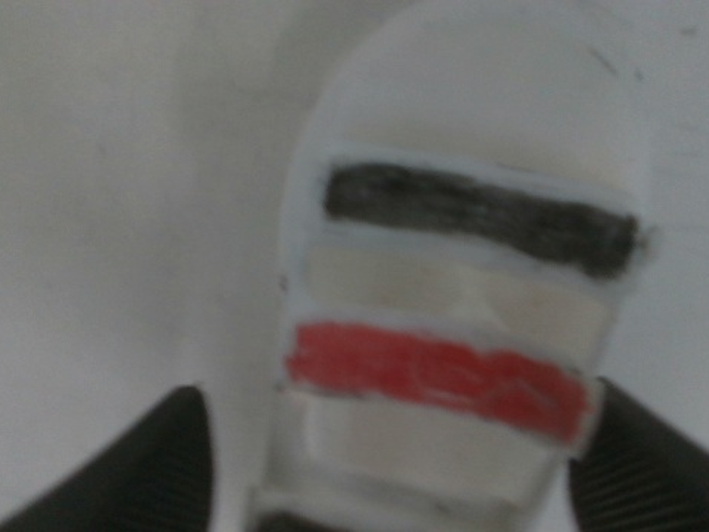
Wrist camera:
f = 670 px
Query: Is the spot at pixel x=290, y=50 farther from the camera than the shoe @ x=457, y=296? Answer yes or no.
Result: yes
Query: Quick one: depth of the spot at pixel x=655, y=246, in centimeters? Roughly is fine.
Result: 12 cm or so.
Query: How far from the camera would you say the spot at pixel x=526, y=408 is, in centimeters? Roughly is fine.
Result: Around 9 cm.
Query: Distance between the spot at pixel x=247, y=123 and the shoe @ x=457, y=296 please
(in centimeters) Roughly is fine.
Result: ~6 cm
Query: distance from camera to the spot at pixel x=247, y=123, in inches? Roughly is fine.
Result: Approximately 5 in.
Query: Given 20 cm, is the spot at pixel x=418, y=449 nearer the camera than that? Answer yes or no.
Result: yes
